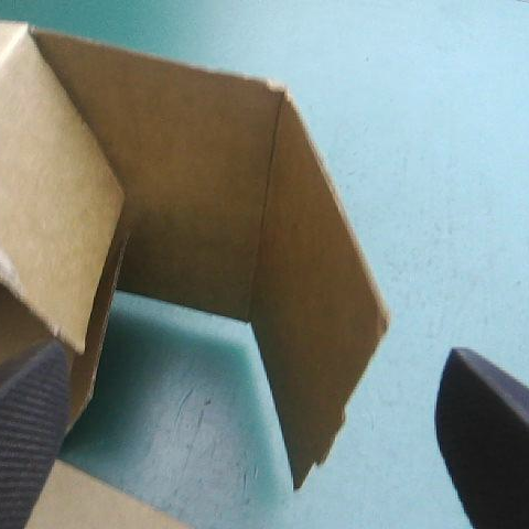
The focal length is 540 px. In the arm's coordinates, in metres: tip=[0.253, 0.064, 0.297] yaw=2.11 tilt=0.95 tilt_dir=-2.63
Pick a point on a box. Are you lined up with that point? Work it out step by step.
Box: pixel (179, 217)
Spot straight below the gripper: (229, 514)
Gap right in the image ≈ -0.033 m
Gap up in the image ≈ 0.121 m
Image right, in the arm's axes = (cos(yaw), sin(yaw)) = (cos(2.11), sin(2.11)) = (-0.513, 0.858)
Image up, in the arm's axes = (-sin(yaw), cos(yaw)) = (-0.858, -0.513)
Move = gap right × image right + gap up × image up = -0.033 × (-0.513, 0.858) + 0.121 × (-0.858, -0.513) = (-0.087, -0.090) m
Target = tip + move = (0.253, 0.064) + (-0.087, -0.090) = (0.166, -0.026) m
Length of the move = √((-0.087)² + (-0.090)²) = 0.125 m
Lined up (within 0.02 m)? 0.125 ≥ 0.02, so no
